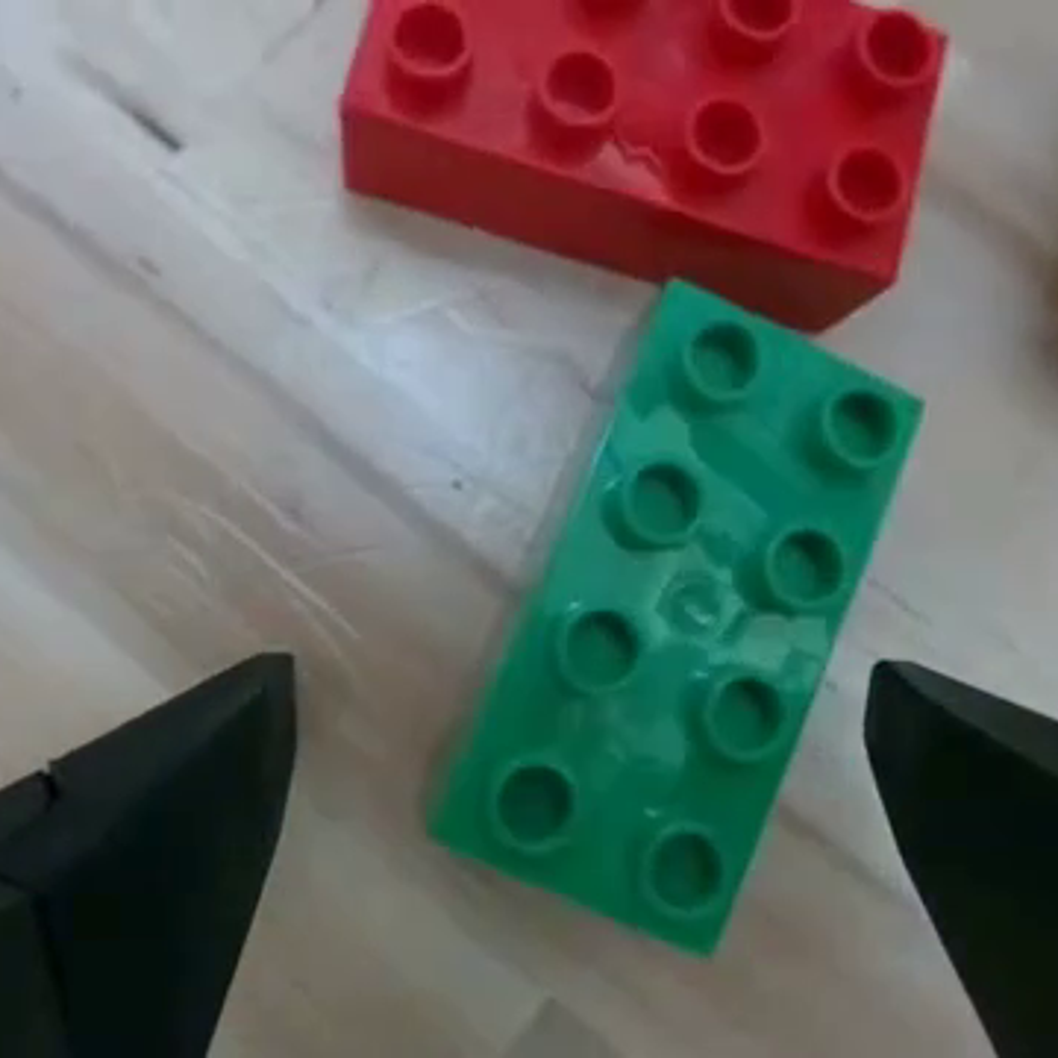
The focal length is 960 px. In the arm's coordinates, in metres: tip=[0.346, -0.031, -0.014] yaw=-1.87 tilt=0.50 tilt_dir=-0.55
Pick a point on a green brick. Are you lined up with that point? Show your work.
Green brick: pixel (689, 662)
Where the gripper would land: (588, 694)
Error right in the picture ≈ 0.005 m
Error up in the picture ≈ 0.005 m
Picture right, in the arm's axes = (cos(yaw), sin(yaw)) = (cos(-1.87), sin(-1.87)) = (-0.295, -0.956)
Picture up, in the arm's axes = (-sin(yaw), cos(yaw)) = (0.956, -0.295)
Move = error right × picture right + error up × picture up = 0.005 × (-0.295, -0.956) + 0.005 × (0.956, -0.295) = (0.003, -0.006) m
Goal = tip + move = (0.346, -0.031) + (0.003, -0.006) = (0.349, -0.037) m
Distance to move = √(0.003² + (-0.006)²) = 0.007 m
Lined up (within 0.02 m)? 0.007 < 0.02, so yes
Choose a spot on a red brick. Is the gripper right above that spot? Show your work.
Red brick: pixel (645, 136)
Where the gripper would land: (588, 694)
Error right in the picture ≈ 0.001 m
Error up in the picture ≈ 0.056 m
Picture right, in the arm's axes = (cos(yaw), sin(yaw)) = (cos(-1.87), sin(-1.87)) = (-0.295, -0.956)
Picture up, in the arm's axes = (-sin(yaw), cos(yaw)) = (0.956, -0.295)
Move = error right × picture right + error up × picture up = 0.001 × (-0.295, -0.956) + 0.056 × (0.956, -0.295) = (0.053, -0.017) m
Goal = tip + move = (0.346, -0.031) + (0.053, -0.017) = (0.399, -0.048) m
Distance to move = √(0.053² + (-0.017)²) = 0.056 m
Lined up (within 0.02 m)? 0.056 ≥ 0.02, so no
